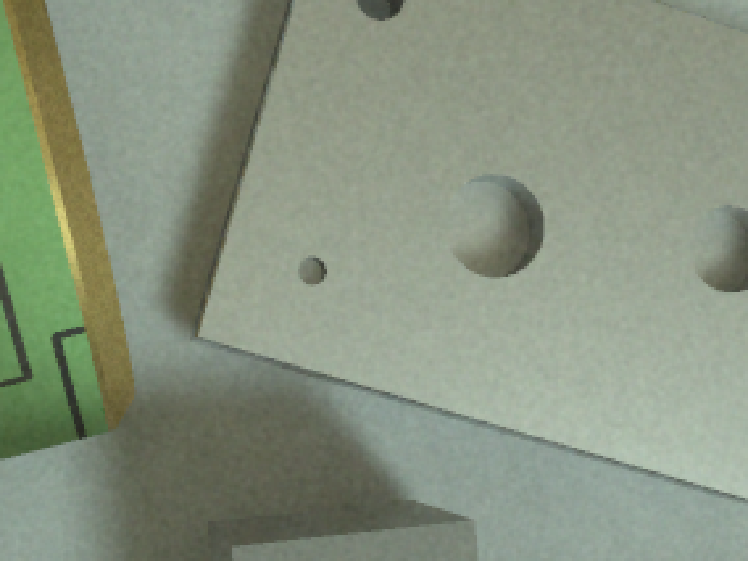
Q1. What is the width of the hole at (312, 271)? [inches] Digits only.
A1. 0.2

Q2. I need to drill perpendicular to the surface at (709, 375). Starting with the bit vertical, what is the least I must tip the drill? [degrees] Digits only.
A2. 0

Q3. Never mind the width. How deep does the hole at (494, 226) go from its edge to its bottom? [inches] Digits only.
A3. 0.3

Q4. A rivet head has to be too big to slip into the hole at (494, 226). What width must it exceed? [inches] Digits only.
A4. 0.7

